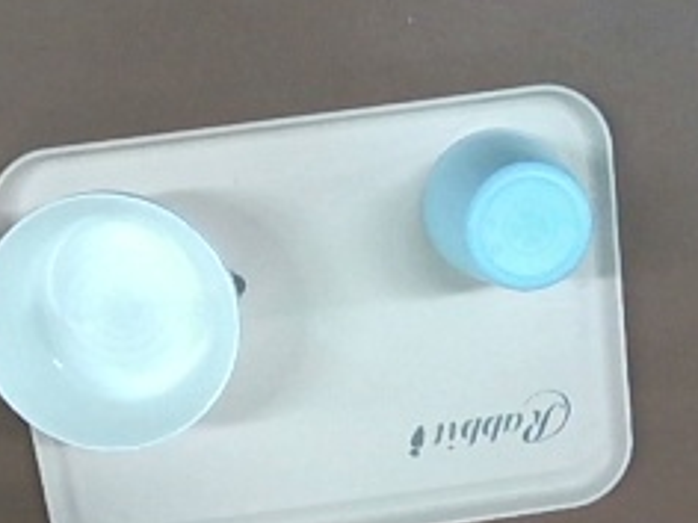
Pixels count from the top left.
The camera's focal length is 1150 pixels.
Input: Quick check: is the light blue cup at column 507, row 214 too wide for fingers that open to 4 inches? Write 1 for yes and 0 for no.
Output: 0
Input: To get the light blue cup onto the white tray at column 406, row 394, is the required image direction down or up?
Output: down
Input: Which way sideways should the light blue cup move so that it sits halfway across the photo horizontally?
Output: left
